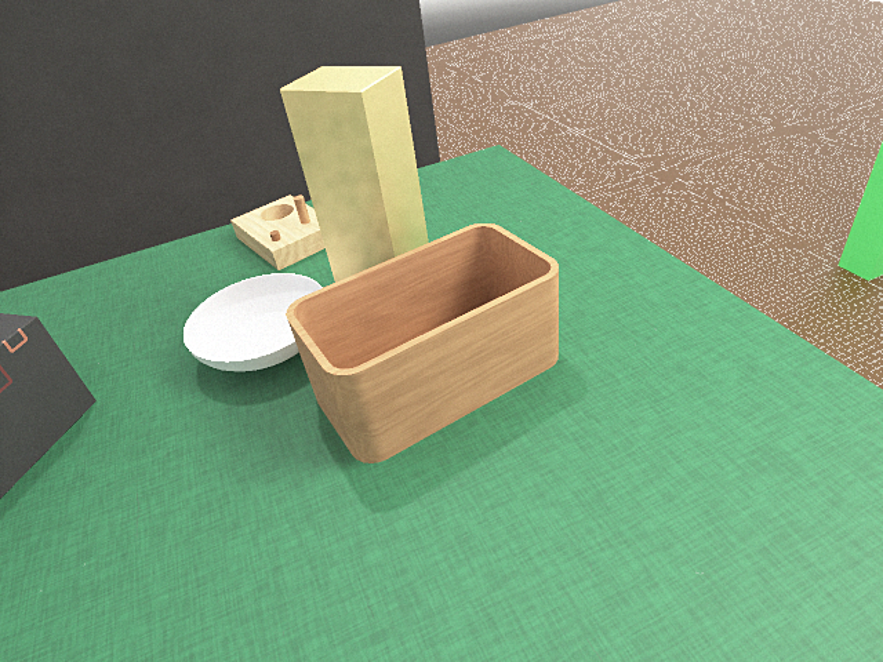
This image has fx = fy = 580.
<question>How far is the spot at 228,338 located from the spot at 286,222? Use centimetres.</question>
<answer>13.9 cm.</answer>
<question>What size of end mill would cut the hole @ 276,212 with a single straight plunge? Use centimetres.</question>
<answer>3.0 cm.</answer>
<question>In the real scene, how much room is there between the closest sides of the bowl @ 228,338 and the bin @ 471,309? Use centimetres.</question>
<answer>1.8 cm.</answer>
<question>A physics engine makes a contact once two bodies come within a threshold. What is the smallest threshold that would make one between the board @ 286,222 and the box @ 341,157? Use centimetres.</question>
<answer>8.2 cm.</answer>
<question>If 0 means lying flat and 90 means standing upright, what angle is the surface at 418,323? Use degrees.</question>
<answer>90 degrees.</answer>
